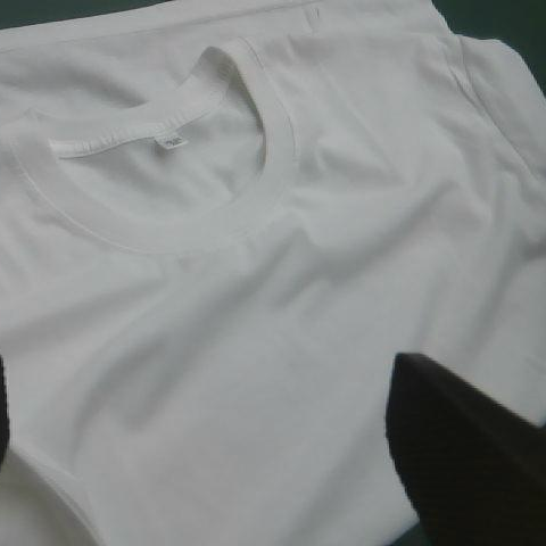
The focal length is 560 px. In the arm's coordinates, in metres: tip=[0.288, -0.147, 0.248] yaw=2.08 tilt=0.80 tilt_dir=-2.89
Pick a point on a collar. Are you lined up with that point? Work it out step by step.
Collar: pixel (167, 233)
Spot straight below the gripper: (112, 449)
Error right in the picture ≈ 0.027 m
Error up in the picture ≈ 0.118 m
Picture right, in the arm's axes = (cos(yaw), sin(yaw)) = (cos(2.08), sin(2.08)) = (-0.487, 0.873)
Picture up, in the arm's axes = (-sin(yaw), cos(yaw)) = (-0.873, -0.487)
Move = error right × picture right + error up × picture up = 0.027 × (-0.487, 0.873) + 0.118 × (-0.873, -0.487) = (-0.116, -0.034) m
Target = tip + move = (0.288, -0.147) + (-0.116, -0.034) = (0.172, -0.181) m
Distance to move = √((-0.116)² + (-0.034)²) = 0.121 m
Lined up (within 0.02 m)? 0.121 ≥ 0.02, so no
